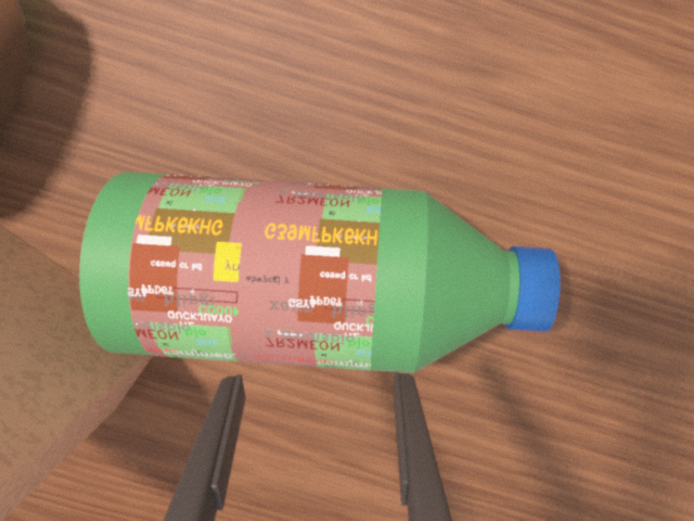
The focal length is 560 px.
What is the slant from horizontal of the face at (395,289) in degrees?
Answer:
11 degrees
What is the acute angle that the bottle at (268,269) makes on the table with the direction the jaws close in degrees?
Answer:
4 degrees
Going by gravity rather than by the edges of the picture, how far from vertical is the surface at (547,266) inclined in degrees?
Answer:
43 degrees
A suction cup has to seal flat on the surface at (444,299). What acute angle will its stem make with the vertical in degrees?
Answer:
33 degrees
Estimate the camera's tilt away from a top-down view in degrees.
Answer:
13 degrees
